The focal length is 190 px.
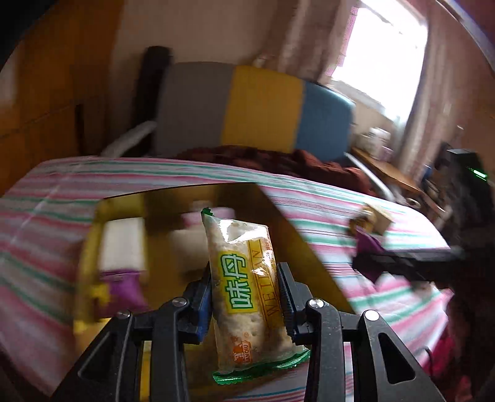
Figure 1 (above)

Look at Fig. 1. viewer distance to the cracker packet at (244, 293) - 9.4 cm.
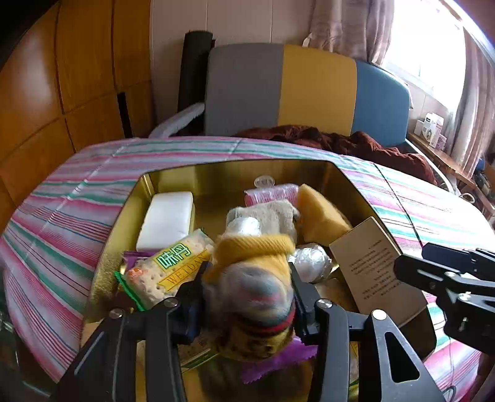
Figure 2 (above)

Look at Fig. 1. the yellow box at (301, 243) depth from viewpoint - 25.3 cm.
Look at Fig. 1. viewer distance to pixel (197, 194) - 30.7 cm.
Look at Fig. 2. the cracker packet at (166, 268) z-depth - 13.7 cm.
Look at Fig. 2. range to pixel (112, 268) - 14.2 cm.
